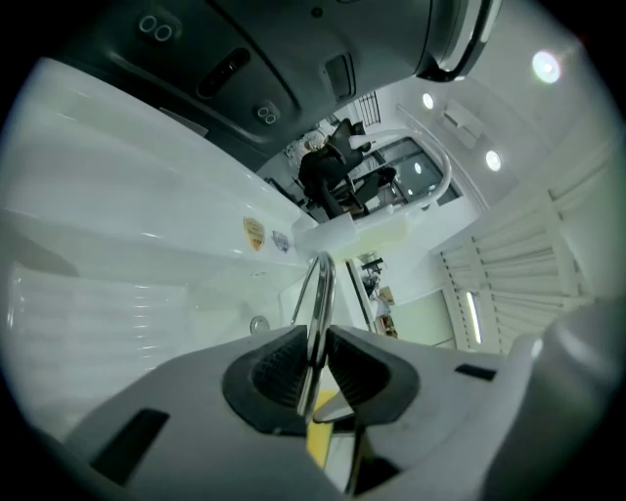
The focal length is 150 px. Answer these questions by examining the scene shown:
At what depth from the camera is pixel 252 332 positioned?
0.939 feet

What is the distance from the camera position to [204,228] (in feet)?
0.397

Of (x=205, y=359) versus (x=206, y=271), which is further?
(x=206, y=271)

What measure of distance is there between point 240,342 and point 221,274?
0.117 m

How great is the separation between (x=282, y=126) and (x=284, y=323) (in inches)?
19.03

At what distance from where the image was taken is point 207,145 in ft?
0.365

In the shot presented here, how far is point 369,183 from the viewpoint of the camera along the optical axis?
4.699 feet

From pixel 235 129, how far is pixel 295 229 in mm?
234

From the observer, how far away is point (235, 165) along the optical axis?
146mm

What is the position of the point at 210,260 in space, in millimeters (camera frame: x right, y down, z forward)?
(-104, 9, 129)

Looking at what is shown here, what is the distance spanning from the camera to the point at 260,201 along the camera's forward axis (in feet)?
0.649

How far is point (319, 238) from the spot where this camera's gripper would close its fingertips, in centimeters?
16.6

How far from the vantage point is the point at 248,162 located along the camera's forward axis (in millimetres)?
324

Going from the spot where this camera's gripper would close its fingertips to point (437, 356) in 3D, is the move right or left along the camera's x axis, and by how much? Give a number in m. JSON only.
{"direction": "right", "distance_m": 0.048}

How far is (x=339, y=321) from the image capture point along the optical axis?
1.383ft

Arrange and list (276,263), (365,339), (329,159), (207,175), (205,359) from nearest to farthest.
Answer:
(205,359), (365,339), (207,175), (276,263), (329,159)

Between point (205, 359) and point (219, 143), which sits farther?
point (219, 143)

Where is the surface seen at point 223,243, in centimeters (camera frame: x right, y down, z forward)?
(-9.5, -0.9, 13.8)

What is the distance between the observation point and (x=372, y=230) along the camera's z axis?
0.264m

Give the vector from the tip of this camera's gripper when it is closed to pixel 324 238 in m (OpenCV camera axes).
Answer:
(0.007, -0.076, 0.144)

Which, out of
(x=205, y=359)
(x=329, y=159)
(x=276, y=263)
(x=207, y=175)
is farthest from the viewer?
(x=329, y=159)

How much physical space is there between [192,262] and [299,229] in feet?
0.647

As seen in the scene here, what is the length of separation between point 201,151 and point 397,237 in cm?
35.1

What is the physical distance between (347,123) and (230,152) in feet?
4.301

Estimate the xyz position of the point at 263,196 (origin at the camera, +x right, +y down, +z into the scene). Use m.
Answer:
(-0.074, -0.079, 0.198)

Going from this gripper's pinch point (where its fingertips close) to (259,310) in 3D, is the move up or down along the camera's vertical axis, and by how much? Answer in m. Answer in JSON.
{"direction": "down", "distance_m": 0.087}
